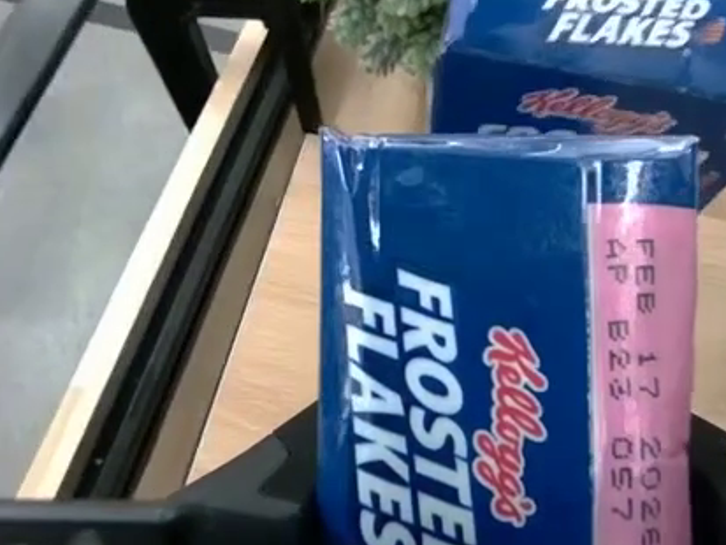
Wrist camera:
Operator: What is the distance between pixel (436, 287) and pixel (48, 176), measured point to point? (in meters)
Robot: 1.407 meters
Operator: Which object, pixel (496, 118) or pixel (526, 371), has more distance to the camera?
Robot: pixel (496, 118)
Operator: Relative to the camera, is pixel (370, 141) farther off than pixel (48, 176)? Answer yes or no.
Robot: no
